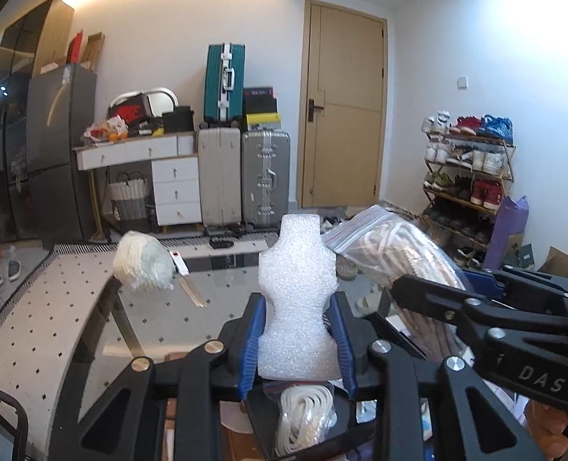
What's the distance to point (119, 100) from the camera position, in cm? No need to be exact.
about 151 cm

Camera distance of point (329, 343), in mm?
about 96 mm

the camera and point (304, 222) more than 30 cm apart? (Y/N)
N

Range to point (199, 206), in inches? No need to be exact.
about 67 in

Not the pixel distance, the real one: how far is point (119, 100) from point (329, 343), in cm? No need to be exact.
about 226 cm

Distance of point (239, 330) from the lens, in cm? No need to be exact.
about 8 cm

